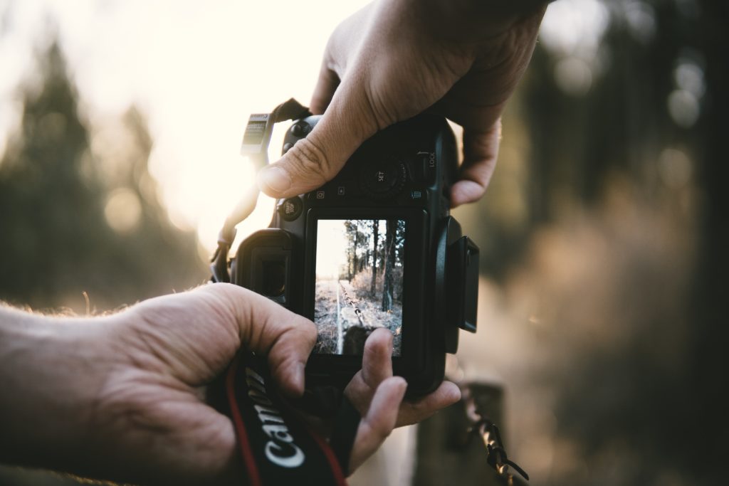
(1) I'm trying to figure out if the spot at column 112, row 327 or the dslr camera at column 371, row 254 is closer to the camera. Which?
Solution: The spot at column 112, row 327, I think.
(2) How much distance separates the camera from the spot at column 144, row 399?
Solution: Somewhere near 20 cm.
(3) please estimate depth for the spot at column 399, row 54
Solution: The camera is 25 cm from the spot at column 399, row 54.
